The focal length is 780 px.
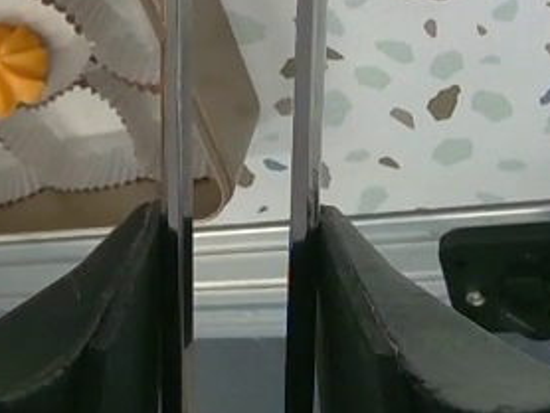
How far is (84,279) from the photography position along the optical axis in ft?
0.34

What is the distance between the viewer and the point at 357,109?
353 mm

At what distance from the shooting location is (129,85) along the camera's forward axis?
0.34 m

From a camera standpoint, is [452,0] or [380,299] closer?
[380,299]

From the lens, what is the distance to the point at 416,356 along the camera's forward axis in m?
0.08

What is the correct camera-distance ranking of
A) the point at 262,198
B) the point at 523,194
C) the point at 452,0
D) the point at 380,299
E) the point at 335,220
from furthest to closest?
the point at 262,198, the point at 523,194, the point at 452,0, the point at 335,220, the point at 380,299

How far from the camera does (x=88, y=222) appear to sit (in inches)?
14.56

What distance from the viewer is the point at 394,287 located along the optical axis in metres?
0.10

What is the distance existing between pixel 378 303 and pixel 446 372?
0.076ft

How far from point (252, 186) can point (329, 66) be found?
8.7 centimetres

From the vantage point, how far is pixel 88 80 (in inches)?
13.16

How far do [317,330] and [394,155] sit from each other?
26.4 cm

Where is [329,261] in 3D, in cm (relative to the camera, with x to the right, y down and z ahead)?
(0.8, 0.8, 11.4)

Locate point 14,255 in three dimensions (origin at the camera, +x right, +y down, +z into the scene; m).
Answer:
(-0.162, 0.030, 0.484)

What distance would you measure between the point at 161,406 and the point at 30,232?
0.28 metres

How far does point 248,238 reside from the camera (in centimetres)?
42.8

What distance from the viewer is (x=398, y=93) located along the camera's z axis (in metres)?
0.34

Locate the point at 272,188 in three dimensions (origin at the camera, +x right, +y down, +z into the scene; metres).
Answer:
(-0.002, -0.010, 0.399)

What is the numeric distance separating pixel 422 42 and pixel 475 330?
25.0cm

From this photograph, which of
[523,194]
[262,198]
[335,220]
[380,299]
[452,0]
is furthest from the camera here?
[262,198]

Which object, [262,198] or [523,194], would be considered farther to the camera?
[262,198]

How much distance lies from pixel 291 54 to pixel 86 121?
115 mm

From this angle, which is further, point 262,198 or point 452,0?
point 262,198
